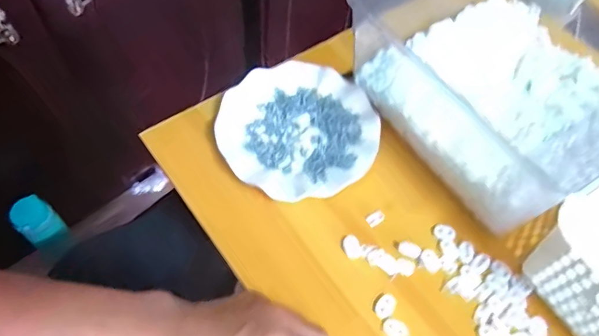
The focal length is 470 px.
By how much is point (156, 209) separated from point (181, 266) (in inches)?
3.09

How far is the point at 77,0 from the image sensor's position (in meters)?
0.647

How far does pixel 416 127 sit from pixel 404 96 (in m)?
0.043

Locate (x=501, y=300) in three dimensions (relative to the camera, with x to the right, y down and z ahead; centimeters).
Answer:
(19.9, 13.0, 45.9)

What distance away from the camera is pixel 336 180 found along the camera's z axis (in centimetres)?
50.5

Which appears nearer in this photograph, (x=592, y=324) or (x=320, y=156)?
(x=592, y=324)

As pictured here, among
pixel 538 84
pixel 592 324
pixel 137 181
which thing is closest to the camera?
pixel 592 324

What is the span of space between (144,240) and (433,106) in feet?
1.241

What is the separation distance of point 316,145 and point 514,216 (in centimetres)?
22.2

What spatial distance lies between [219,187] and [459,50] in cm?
35.8

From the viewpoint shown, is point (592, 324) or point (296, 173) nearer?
point (592, 324)

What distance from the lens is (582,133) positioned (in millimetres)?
525

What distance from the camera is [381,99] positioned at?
534 mm

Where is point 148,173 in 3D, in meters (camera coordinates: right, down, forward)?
(-0.336, 0.012, 1.035)

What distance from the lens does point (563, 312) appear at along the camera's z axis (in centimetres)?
44.1

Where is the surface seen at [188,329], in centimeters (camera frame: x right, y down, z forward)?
(-8.3, 12.1, 34.7)

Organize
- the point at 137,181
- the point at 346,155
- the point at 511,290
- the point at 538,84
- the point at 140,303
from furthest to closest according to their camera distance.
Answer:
1. the point at 137,181
2. the point at 538,84
3. the point at 346,155
4. the point at 511,290
5. the point at 140,303

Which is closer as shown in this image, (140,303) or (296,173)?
(140,303)

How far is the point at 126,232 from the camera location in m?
0.569

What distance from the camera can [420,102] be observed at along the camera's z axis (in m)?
0.525

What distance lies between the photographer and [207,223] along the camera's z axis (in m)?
0.517

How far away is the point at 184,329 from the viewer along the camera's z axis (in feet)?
1.139

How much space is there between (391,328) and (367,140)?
0.207 m
